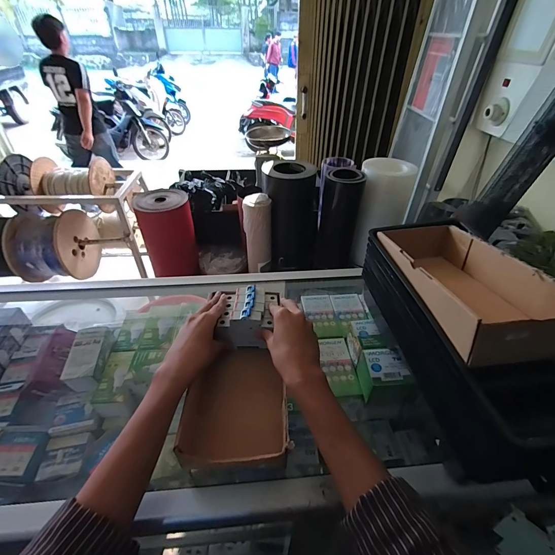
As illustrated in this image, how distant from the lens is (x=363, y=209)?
1413 millimetres

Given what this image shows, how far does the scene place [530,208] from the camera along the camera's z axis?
1.182 m

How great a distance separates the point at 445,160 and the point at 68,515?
188.0cm

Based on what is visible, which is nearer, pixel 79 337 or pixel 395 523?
pixel 395 523

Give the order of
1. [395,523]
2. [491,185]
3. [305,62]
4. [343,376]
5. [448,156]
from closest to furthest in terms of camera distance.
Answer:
[395,523]
[343,376]
[491,185]
[448,156]
[305,62]

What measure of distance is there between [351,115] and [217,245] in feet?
4.673

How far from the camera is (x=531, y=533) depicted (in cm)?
40.9

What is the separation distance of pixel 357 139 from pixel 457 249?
2169 mm

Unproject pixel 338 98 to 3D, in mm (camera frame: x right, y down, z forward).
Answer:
(441, -1289, 2153)

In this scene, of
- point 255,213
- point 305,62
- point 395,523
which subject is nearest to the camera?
point 395,523

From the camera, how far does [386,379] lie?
43.8cm

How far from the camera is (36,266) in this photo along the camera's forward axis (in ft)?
4.815

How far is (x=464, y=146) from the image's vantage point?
1511 mm

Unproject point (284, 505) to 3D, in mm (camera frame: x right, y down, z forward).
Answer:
(7, 241, 316)

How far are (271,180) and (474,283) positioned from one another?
1.027 m

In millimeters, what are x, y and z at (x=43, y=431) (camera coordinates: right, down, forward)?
(-382, 251, 487)

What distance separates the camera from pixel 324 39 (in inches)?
75.45

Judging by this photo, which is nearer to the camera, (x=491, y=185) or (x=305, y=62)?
(x=491, y=185)

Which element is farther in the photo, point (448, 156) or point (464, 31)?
point (448, 156)

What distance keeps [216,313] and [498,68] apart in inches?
64.45

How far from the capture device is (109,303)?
3.407 ft

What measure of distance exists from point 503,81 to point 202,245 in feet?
5.401

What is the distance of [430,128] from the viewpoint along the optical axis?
5.013 feet
